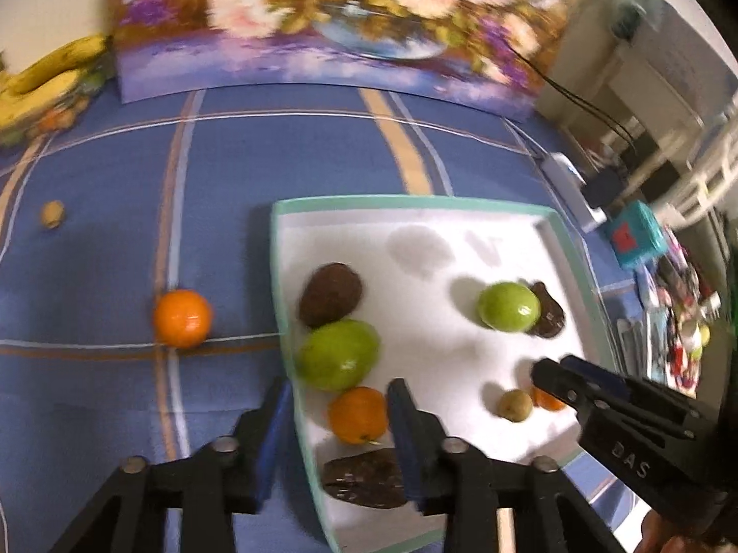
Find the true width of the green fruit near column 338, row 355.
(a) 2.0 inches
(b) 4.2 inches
a
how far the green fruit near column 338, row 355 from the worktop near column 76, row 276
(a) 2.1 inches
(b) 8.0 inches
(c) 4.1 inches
b
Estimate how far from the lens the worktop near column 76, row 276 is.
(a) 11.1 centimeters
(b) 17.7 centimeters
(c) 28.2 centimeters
b
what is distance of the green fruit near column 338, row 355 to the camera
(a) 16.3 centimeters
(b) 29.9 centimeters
a
